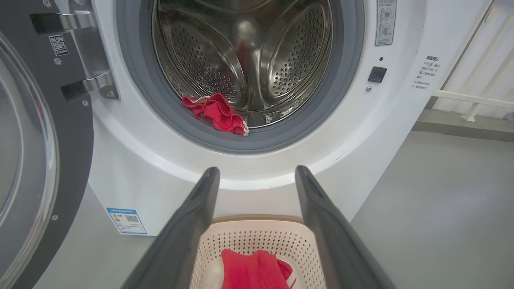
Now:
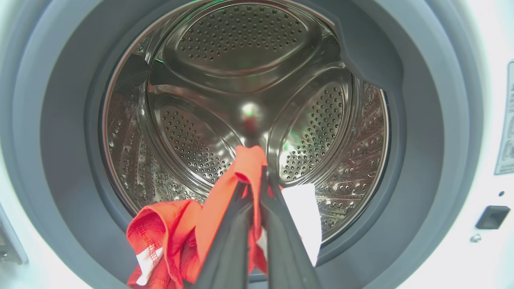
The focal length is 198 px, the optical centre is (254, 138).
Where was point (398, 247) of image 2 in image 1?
[325, 94]
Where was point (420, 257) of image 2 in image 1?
[335, 98]
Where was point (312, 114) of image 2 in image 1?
[298, 34]
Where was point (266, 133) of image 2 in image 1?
[258, 50]
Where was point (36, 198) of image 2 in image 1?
[128, 55]
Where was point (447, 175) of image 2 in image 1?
[348, 46]
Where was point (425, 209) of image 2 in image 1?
[338, 68]
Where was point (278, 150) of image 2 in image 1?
[268, 65]
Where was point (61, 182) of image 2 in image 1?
[140, 47]
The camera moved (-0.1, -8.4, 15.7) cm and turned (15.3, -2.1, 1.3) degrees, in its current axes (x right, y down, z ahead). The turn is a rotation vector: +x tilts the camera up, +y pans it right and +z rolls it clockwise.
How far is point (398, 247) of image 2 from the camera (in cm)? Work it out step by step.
In image 1: (325, 94)
Lens distortion: too large to triangulate
Depth ≈ 16.7 cm
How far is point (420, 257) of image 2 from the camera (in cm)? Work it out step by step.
In image 1: (335, 98)
Lens distortion: too large to triangulate
Depth ≈ 15.9 cm
